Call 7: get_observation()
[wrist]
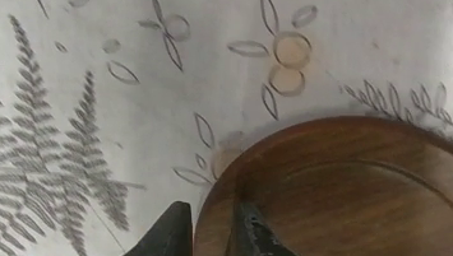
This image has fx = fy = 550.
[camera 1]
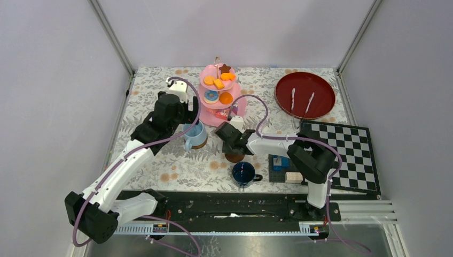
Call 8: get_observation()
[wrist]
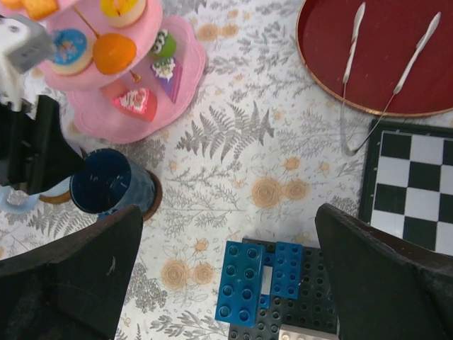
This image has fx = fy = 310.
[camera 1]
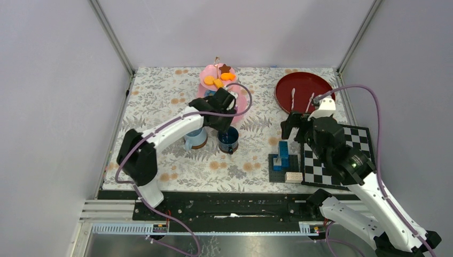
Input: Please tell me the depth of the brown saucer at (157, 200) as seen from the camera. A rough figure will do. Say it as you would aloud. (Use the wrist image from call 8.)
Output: eighteen inches
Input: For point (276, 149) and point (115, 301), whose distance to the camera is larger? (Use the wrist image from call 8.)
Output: point (276, 149)
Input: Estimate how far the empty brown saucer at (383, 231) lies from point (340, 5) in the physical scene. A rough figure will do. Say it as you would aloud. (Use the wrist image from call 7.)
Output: two inches
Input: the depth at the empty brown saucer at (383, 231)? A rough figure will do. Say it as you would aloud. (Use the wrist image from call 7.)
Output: six inches
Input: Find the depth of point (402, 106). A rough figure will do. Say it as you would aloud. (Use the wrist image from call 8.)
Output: sixteen inches
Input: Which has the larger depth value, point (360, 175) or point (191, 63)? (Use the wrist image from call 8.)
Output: point (191, 63)
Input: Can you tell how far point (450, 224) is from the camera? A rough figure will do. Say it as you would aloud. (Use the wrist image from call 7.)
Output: six inches
